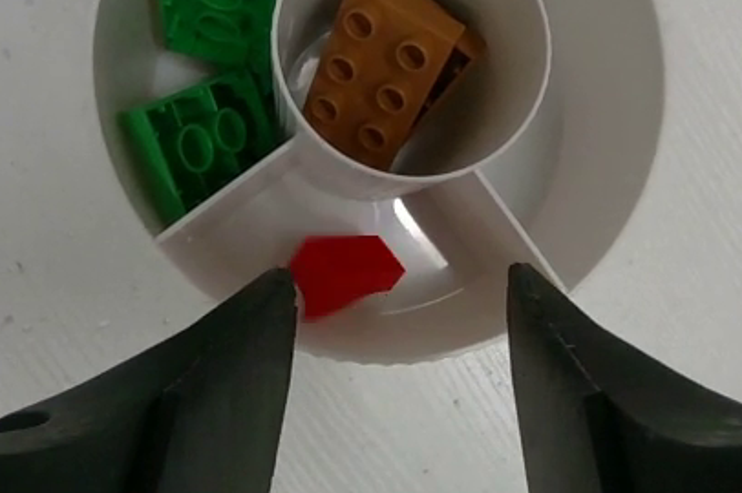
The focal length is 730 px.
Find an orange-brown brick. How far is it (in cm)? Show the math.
Pixel: (392, 42)
Endpoints: (328, 45), (430, 94)
Size in pixels = √((430 - 328)² + (94 - 45)²) = 113 px
Real size ≈ 3.0 cm
Depth = focal length × real size / size in pixels = 730 × 3.0 / 113 = 19.4 cm
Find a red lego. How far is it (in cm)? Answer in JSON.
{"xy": [339, 271], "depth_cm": 23.7}
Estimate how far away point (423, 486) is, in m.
0.272
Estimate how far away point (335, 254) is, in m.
0.242
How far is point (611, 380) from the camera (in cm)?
8.6
